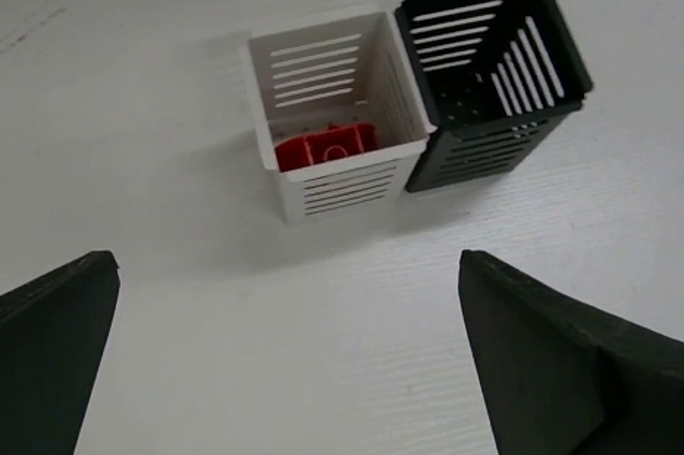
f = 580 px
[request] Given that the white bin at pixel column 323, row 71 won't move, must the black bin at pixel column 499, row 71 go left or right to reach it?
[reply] Left.
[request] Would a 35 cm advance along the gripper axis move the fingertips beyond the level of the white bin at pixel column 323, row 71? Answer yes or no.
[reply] Yes.
